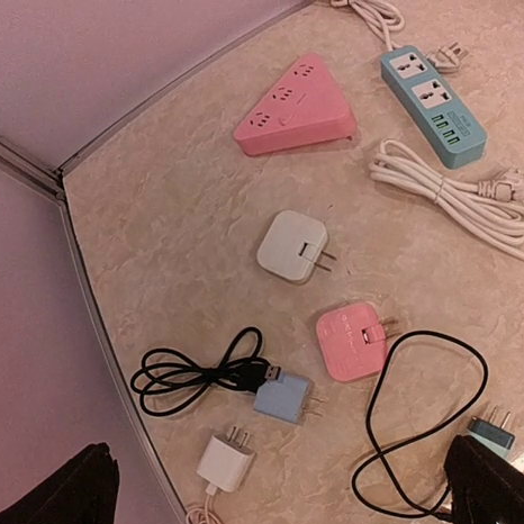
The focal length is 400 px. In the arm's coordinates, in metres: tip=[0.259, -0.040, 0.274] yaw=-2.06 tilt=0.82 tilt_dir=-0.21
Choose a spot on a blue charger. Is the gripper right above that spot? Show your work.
Blue charger: at (282, 397)
Where the gripper would land: (362, 415)
Offset right in the image ≈ -0.066 m
Offset up in the image ≈ 0.020 m
Image right, in the arm's axes = (cos(yaw), sin(yaw)) = (cos(-2.06), sin(-2.06)) = (-0.470, -0.883)
Image up, in the arm's axes = (-sin(yaw), cos(yaw)) = (0.883, -0.470)
Move = offset right * image right + offset up * image up = -0.066 * (-0.470, -0.883) + 0.020 * (0.883, -0.470) = (0.049, 0.049) m
New position = tip + move = (0.259, -0.040) + (0.049, 0.049) = (0.308, 0.009) m
Distance to move = sqrt(0.049^2 + 0.049^2) = 0.069 m
Lined up (within 0.02 m)? 0.069 >= 0.02, so no
